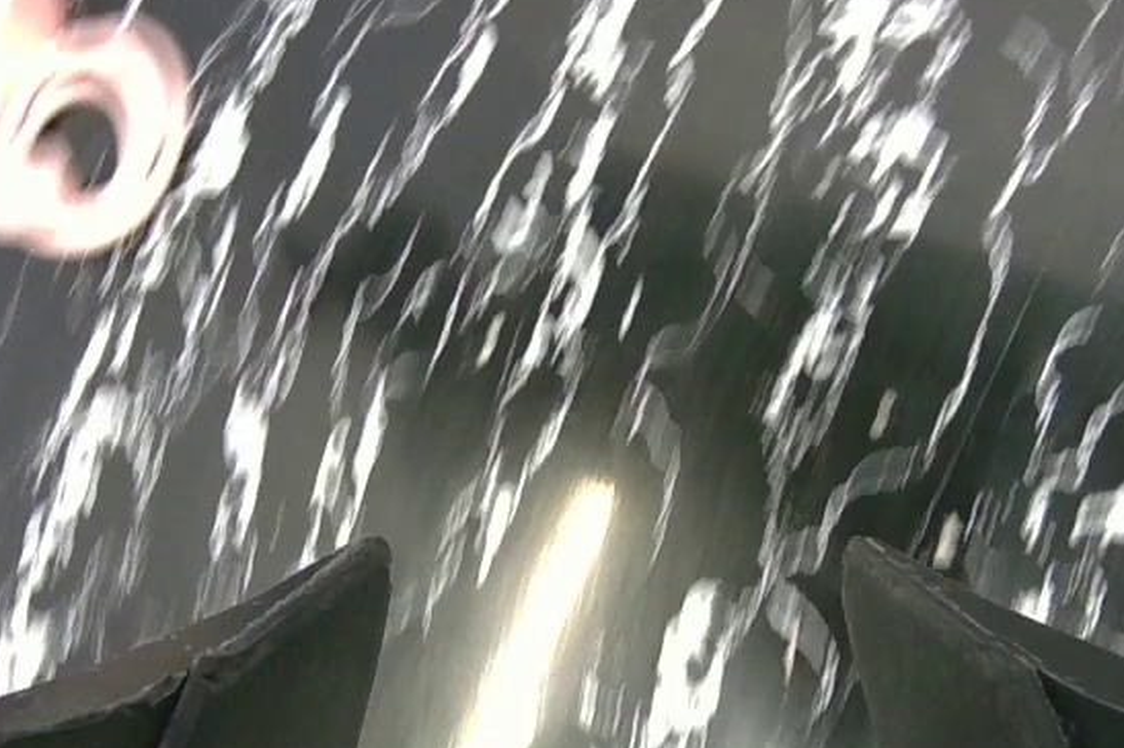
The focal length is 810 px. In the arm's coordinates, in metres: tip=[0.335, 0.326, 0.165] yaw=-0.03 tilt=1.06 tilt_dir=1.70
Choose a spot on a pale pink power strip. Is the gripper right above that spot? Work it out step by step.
Pale pink power strip: pixel (31, 64)
Where the gripper would land: (731, 573)
Offset right in the picture ≈ -0.336 m
Offset up in the picture ≈ 0.252 m
Picture right, in the arm's axes = (cos(yaw), sin(yaw)) = (cos(-0.03), sin(-0.03)) = (1.000, -0.030)
Picture up, in the arm's axes = (-sin(yaw), cos(yaw)) = (0.030, 1.000)
Move = offset right × picture right + offset up × picture up = -0.336 × (1.000, -0.030) + 0.252 × (0.030, 1.000) = (-0.328, 0.262) m
Target = tip + move = (0.335, 0.326) + (-0.328, 0.262) = (0.007, 0.588) m
Distance to move = √((-0.328)² + 0.262²) = 0.420 m
Lined up (within 0.02 m)? 0.420 ≥ 0.02, so no
